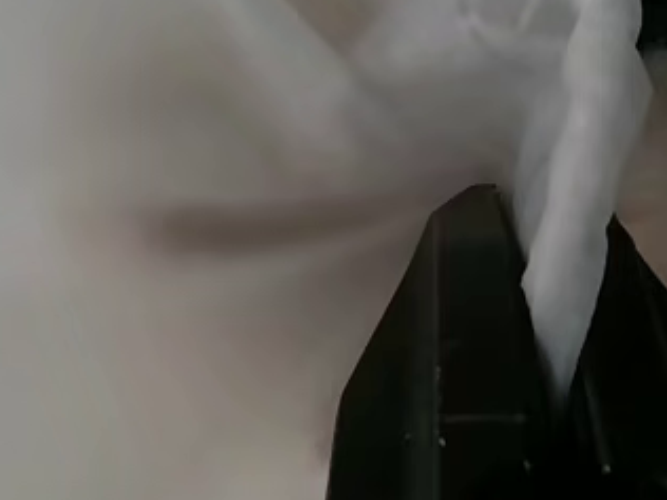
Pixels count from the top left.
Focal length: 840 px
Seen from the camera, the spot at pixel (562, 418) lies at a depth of 0.062 meters.
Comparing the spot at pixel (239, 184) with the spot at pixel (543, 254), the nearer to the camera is the spot at pixel (543, 254).
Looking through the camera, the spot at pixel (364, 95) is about 0.096 meters away.
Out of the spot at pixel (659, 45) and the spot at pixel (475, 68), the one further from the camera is the spot at pixel (659, 45).
